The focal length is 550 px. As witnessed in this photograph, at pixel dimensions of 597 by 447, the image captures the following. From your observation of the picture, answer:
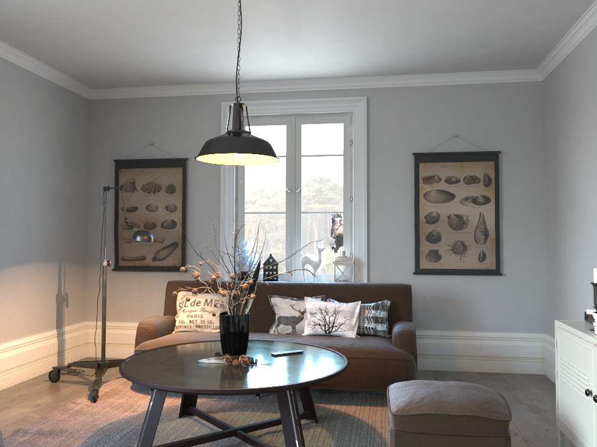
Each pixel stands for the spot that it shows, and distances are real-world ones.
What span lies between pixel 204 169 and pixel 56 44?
1.74m

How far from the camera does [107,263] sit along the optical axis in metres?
4.45

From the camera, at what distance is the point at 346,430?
3.37 metres

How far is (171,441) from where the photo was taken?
3179 millimetres

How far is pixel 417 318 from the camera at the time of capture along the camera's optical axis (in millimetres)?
5078

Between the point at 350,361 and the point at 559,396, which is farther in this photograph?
the point at 350,361

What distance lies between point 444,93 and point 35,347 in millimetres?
4333

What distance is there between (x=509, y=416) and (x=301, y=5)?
273 cm

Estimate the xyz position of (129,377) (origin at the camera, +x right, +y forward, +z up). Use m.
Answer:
(-0.86, 2.77, -0.78)

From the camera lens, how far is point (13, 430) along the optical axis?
3411mm

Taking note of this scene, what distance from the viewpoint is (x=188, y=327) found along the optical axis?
14.8 feet

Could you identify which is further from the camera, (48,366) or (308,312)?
(48,366)

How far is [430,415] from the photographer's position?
250 centimetres

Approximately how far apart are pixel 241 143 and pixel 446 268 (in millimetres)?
2745

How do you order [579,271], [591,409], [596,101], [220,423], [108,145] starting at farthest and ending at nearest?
[108,145]
[579,271]
[596,101]
[220,423]
[591,409]

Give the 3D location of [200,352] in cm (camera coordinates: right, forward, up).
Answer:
(-61, 341, -80)

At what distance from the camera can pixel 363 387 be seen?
3813 millimetres

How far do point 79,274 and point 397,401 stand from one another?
392cm

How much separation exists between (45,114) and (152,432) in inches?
132

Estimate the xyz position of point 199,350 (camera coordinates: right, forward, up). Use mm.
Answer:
(-625, 3453, -806)

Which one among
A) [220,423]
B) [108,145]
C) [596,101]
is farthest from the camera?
[108,145]

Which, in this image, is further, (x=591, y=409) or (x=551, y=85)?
(x=551, y=85)

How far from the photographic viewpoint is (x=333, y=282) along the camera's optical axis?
17.0ft
